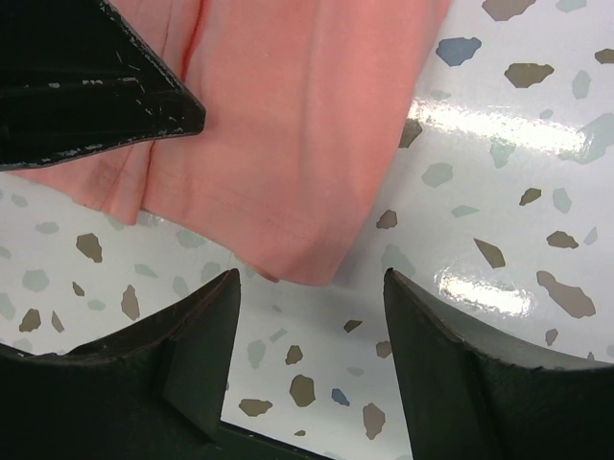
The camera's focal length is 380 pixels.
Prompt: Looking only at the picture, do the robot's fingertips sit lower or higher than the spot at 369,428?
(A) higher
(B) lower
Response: (A)

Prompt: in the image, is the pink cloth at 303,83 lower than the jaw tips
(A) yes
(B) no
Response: (B)

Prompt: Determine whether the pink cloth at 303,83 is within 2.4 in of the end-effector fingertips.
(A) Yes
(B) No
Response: (B)

